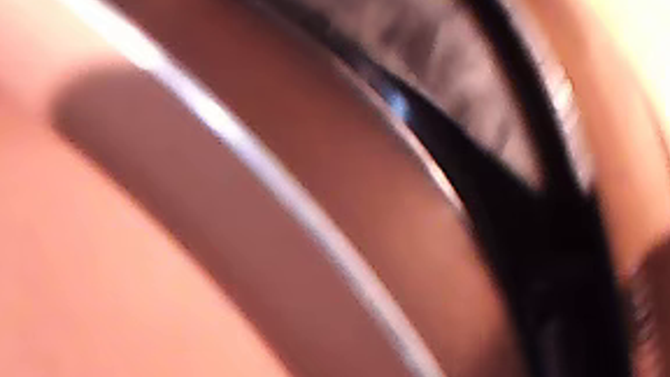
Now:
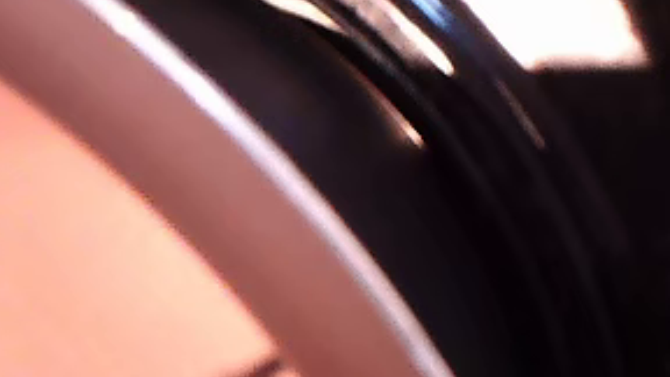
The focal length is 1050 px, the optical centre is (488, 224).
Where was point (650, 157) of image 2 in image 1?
[522, 207]
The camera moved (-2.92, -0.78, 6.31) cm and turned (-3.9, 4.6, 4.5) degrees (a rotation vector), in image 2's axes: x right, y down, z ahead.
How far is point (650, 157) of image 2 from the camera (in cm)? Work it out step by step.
Same point in image 1: (522, 207)
Lens distortion: small
With the camera's turn undone = (522, 207) rotated by (3.9, -4.6, -4.5) degrees = (433, 136)
Shift in x = 433 - 650 = -217 px
Pixels from centre = 433 - 488 = -55 px
Depth = (focal length * move right - pixels from centre * move ahead) / shift = (1050 * (-2.92) - (-55) * 6.31) / (-217) = (-3066 - (-347.05)) / (-217) = -2718.95 / (-217) = 12.5 cm
